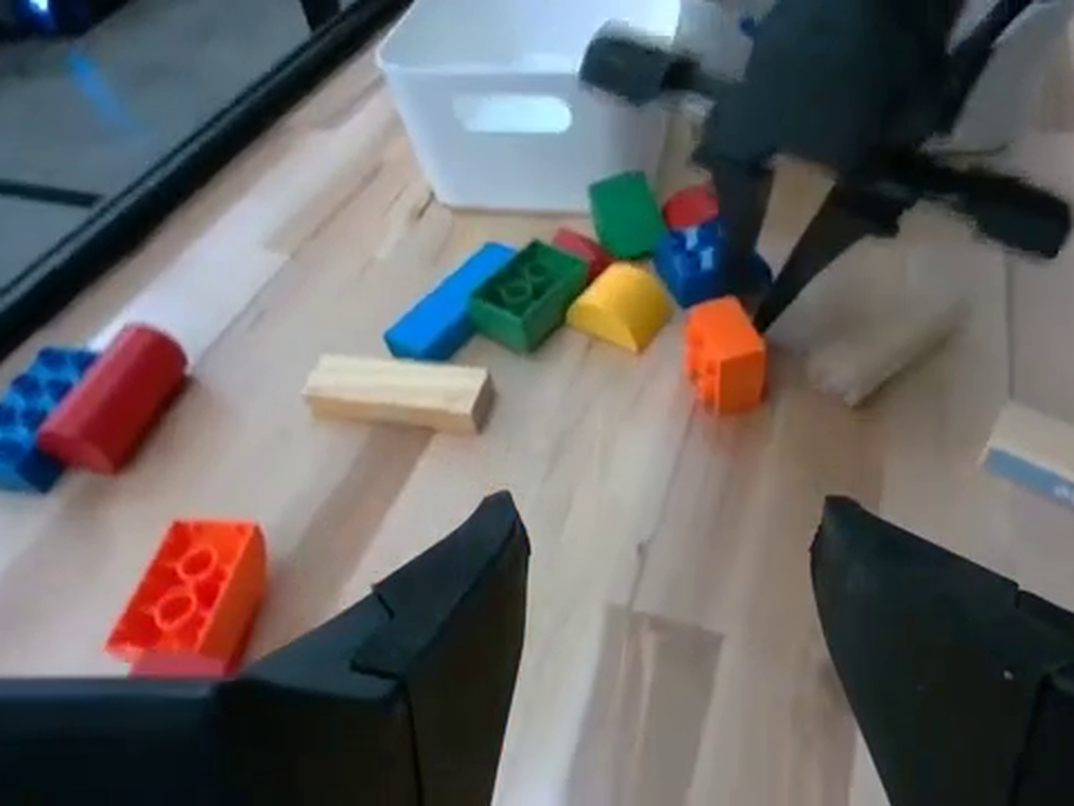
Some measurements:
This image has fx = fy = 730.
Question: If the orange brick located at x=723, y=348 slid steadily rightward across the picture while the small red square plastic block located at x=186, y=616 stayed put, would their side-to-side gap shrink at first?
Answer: no

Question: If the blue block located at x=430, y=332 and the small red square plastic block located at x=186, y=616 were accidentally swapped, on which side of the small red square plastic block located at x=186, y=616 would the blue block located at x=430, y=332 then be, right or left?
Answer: left

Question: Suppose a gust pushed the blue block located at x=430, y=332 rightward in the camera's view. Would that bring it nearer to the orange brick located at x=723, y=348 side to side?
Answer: yes

